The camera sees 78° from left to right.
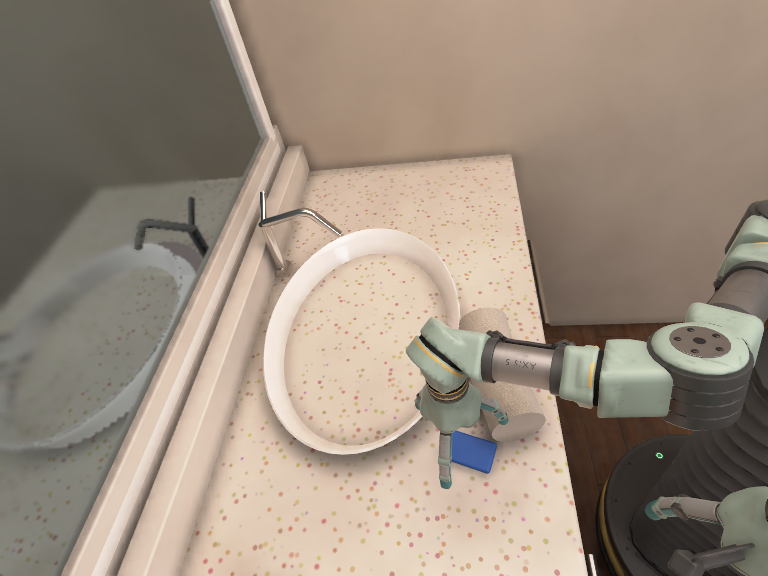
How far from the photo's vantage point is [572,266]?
1848 millimetres

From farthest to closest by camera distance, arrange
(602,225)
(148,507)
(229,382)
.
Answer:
(602,225) > (229,382) > (148,507)

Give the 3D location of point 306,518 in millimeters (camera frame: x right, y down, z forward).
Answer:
(-138, 410, 843)

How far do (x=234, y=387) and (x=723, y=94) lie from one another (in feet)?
4.943

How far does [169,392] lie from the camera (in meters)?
0.900

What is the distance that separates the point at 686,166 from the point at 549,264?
55.4 centimetres

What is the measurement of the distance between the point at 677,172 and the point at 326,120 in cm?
112.6

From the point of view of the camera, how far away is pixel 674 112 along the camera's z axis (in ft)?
4.488

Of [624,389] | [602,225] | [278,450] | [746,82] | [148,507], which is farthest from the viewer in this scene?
[602,225]

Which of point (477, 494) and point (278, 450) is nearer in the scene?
point (477, 494)

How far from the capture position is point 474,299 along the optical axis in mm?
1126

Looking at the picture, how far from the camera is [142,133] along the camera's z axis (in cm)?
88.0

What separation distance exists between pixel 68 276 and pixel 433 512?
69.5 centimetres

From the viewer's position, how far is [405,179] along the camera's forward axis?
1.501m

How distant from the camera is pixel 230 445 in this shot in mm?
963

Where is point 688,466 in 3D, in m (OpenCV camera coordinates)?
(0.620, 0.363, 0.964)

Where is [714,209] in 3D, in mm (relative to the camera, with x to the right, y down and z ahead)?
(1118, -266, 1602)

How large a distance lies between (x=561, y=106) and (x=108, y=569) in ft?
4.912

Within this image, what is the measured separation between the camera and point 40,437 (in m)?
0.644

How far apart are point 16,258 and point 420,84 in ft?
3.597

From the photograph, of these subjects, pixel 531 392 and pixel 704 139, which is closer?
pixel 531 392

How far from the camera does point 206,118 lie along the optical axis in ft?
3.637
